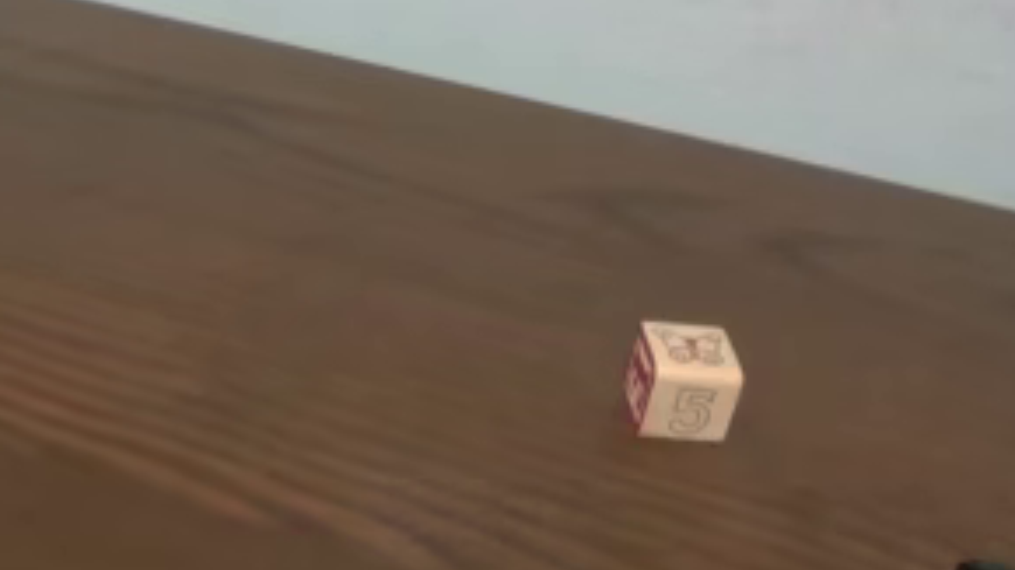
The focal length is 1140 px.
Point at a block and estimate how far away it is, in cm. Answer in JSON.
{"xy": [680, 386], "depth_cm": 37.9}
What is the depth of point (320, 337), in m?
0.420
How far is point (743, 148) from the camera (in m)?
0.613
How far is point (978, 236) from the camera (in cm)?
55.4
